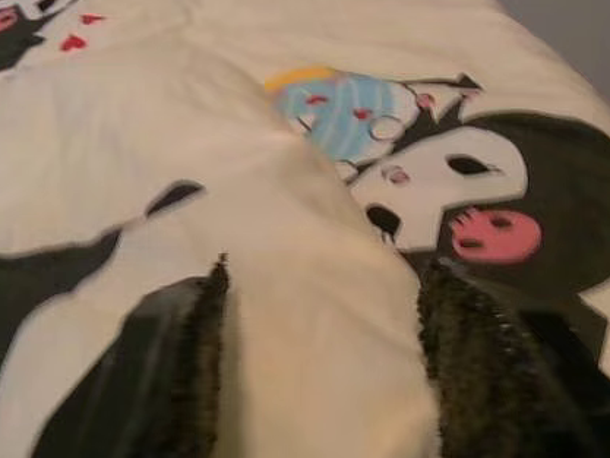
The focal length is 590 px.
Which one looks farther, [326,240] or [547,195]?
[547,195]

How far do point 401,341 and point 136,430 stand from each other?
0.06 meters

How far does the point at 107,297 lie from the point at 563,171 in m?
0.21

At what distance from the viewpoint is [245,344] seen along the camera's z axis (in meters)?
0.10

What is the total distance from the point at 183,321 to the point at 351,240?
0.173 ft

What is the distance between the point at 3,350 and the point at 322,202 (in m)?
0.07

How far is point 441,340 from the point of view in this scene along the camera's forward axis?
10.4cm

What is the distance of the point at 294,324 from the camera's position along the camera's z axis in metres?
0.10

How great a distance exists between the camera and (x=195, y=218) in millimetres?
136

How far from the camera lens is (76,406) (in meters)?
0.07

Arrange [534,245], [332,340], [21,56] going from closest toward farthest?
1. [332,340]
2. [534,245]
3. [21,56]

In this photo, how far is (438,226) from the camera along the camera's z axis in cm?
24.4

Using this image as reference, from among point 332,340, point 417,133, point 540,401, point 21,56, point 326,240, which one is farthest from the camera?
point 21,56

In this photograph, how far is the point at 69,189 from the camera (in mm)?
158

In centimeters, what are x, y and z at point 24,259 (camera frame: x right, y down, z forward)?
(-6.8, 0.7, 13.9)

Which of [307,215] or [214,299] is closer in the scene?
[214,299]

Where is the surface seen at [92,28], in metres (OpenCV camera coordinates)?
(-0.153, -0.145, 0.420)

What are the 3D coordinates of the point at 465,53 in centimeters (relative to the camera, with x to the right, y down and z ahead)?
(8.7, -9.5, 33.0)

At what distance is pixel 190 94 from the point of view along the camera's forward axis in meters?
0.18

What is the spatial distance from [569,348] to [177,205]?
3.74 inches

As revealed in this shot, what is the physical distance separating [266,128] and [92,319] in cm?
7.7

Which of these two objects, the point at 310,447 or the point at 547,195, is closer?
the point at 310,447

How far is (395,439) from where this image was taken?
0.287 ft
